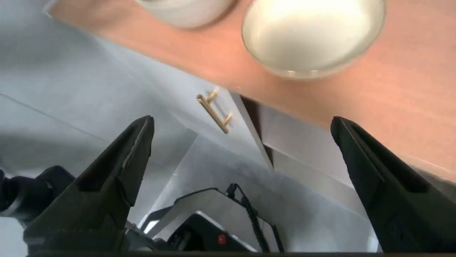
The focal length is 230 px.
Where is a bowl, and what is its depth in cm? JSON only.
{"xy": [308, 36], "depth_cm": 29.5}
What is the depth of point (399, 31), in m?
0.276
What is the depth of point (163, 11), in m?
0.289
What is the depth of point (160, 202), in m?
1.150
